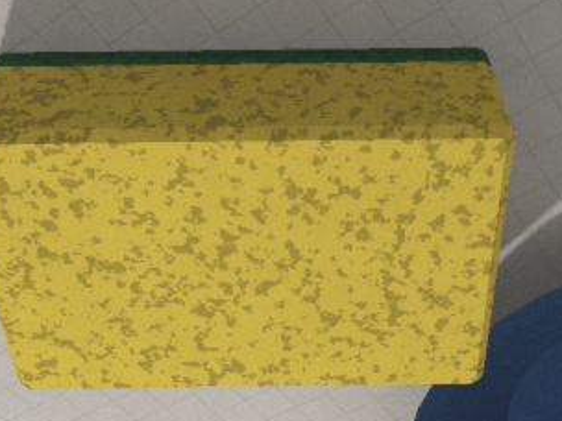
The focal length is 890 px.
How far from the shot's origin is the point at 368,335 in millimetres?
201

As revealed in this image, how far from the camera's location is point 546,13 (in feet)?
0.633

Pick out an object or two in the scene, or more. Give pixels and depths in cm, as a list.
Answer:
- sponge (237,215): 18.3 cm

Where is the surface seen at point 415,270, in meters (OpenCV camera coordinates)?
(0.029, 0.013, 0.190)

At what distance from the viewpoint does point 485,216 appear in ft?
0.593

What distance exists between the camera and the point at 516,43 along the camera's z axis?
19.7 cm

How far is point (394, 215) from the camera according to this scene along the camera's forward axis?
0.181 metres

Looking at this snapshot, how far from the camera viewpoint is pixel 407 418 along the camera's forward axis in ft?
0.892

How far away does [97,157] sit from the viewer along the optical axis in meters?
0.176

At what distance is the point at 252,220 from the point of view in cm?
18.3
